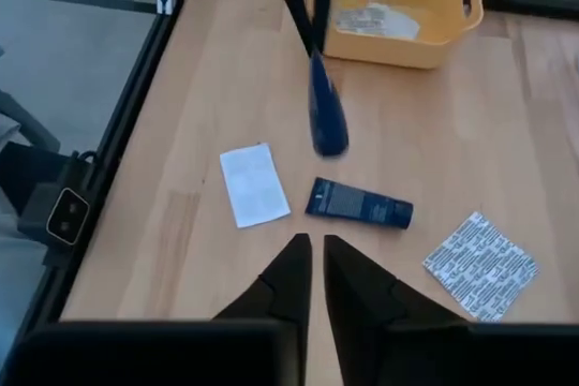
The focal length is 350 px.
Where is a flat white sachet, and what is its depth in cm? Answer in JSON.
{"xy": [254, 184], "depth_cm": 37.2}
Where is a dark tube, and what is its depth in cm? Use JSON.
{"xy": [359, 204], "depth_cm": 35.0}
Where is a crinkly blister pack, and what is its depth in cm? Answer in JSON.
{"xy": [480, 266], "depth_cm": 34.8}
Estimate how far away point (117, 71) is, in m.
1.466
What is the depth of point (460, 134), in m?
0.418
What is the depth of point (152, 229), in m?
0.346
